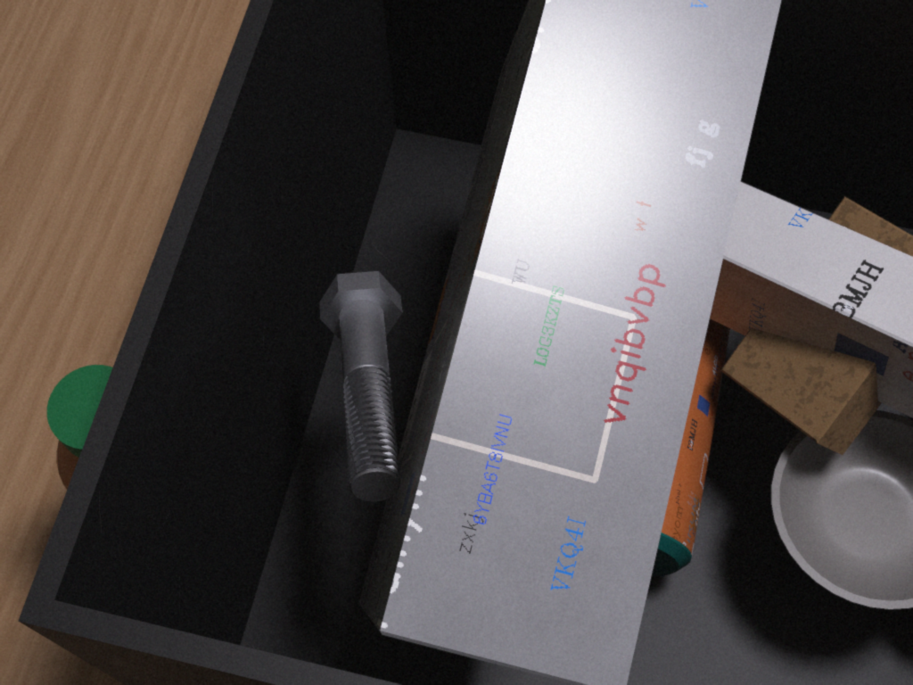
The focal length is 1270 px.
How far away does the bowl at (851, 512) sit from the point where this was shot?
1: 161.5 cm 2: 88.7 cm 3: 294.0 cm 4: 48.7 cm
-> 4
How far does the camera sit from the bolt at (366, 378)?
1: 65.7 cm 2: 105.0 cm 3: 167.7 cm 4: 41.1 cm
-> 4
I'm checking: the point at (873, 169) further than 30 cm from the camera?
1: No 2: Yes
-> 2
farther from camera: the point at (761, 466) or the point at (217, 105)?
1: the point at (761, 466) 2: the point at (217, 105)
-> 1
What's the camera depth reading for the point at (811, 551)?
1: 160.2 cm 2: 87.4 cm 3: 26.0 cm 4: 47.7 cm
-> 4
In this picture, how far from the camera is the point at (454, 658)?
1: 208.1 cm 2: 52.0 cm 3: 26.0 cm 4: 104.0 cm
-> 2
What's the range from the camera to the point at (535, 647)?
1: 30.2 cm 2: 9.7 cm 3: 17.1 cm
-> 1
